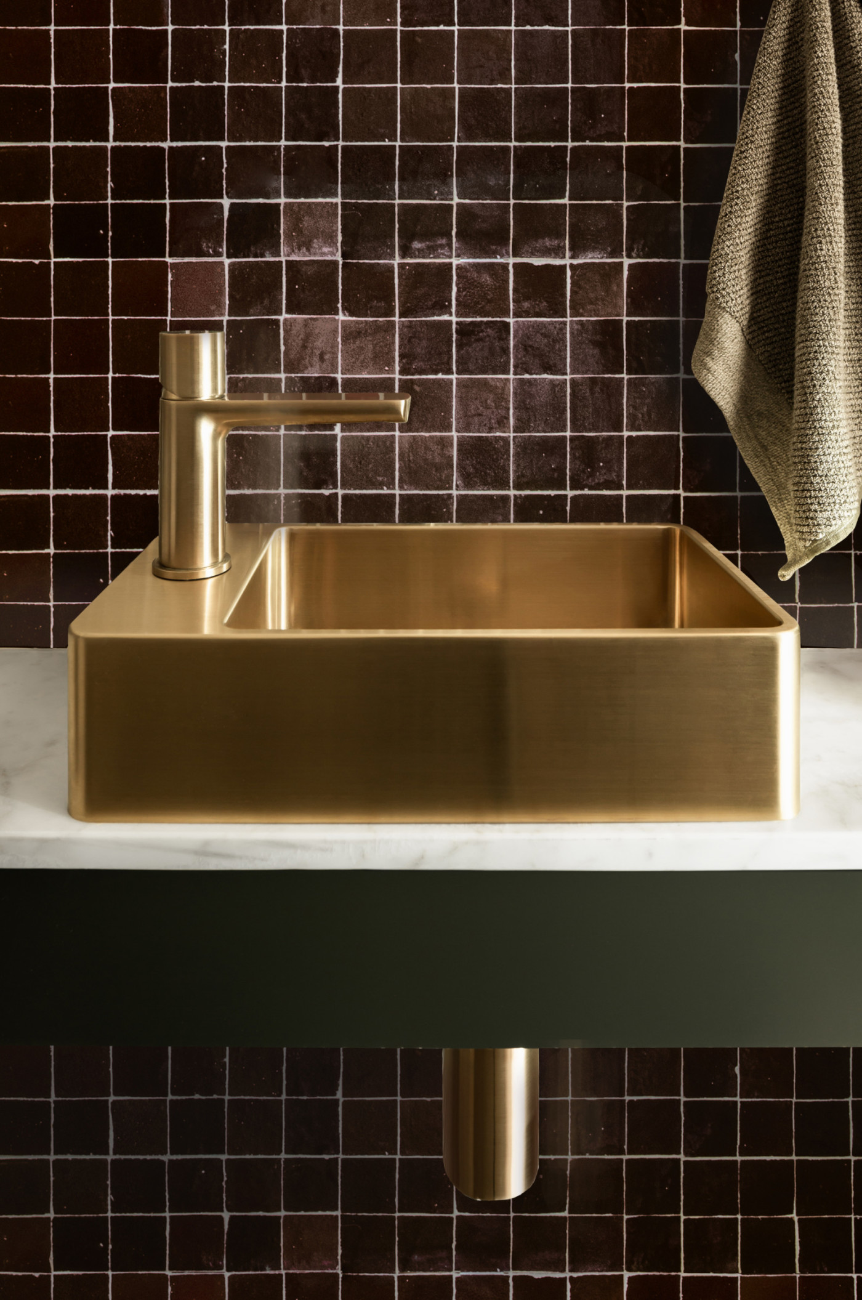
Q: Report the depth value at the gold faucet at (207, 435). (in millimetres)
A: Depth: 745 mm.
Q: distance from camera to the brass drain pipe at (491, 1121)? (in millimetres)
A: It's 857 mm away.
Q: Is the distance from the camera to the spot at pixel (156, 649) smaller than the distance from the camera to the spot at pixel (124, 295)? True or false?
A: True
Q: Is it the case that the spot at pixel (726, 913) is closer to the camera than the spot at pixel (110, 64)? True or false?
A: True
